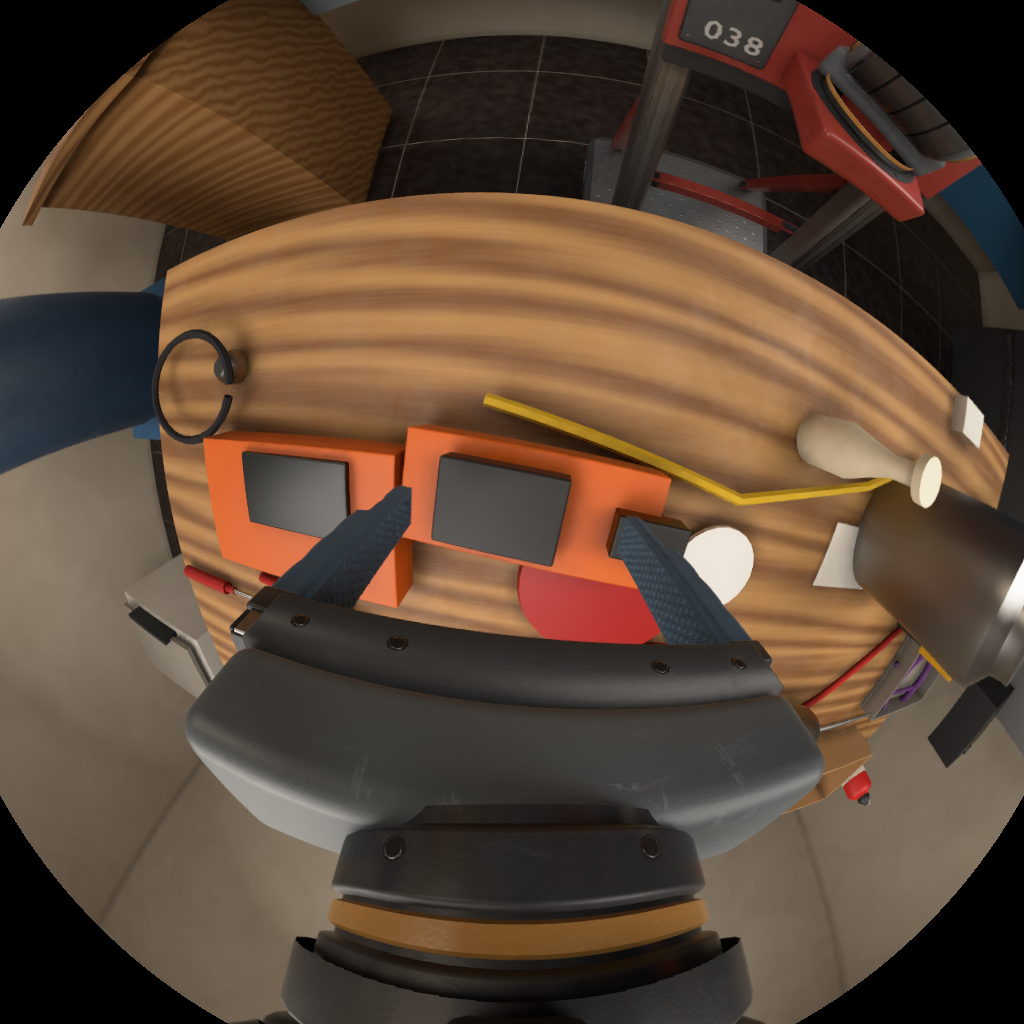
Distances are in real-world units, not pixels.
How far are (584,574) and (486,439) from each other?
13.8cm

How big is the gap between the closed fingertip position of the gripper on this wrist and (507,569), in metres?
0.17

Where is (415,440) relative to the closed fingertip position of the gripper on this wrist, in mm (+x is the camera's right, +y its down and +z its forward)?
(-84, -64, 74)

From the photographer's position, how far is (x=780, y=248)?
44.4 centimetres

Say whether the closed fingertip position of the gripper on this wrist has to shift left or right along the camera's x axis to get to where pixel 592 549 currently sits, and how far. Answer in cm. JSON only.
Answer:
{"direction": "right", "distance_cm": 6.3}

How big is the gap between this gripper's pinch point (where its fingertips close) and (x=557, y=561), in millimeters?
98

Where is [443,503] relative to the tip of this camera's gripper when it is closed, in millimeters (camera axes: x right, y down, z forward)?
(-56, -11, 60)

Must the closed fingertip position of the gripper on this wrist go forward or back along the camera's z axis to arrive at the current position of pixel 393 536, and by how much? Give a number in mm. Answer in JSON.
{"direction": "back", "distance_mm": 33}

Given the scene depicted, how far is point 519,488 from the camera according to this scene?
25.6cm

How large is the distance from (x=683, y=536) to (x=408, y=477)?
229 mm

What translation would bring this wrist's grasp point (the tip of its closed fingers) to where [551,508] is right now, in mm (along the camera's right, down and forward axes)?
(25, -7, 48)

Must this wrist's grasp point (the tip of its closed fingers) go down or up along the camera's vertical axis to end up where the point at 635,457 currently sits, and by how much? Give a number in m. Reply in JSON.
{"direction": "up", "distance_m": 0.051}

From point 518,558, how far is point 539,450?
3.35 inches

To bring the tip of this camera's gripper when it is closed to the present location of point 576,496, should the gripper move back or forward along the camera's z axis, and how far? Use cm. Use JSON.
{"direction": "forward", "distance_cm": 6.6}

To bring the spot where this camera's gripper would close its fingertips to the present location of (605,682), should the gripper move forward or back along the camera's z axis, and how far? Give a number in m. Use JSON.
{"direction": "back", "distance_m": 0.143}

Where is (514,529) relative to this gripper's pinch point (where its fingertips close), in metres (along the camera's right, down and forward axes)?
(-0.002, 0.008, 0.057)

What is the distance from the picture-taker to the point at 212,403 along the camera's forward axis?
33.3 centimetres

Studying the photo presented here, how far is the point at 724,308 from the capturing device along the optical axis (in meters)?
0.25

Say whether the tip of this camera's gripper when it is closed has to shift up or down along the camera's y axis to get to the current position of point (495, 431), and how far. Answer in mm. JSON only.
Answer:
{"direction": "up", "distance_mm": 79}

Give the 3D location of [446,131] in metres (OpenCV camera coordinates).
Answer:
(-0.225, -1.307, 0.685)
